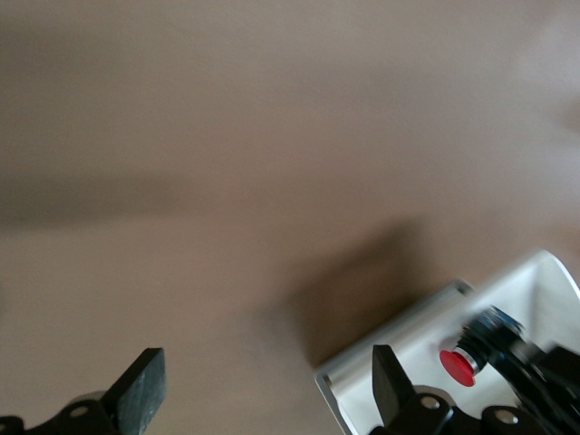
[request] Please identify which of pixel (211, 56) and pixel (333, 409) is nearest the camera.
[reply] Pixel (211, 56).
[request] How far away from the viewer does pixel (506, 120) sit? Round it. Don't use digits.
[reply] Seventeen inches.
[request] Quick one: depth of pixel (522, 188)? Round it. Don't use digits.
[reply] Twenty-one inches.
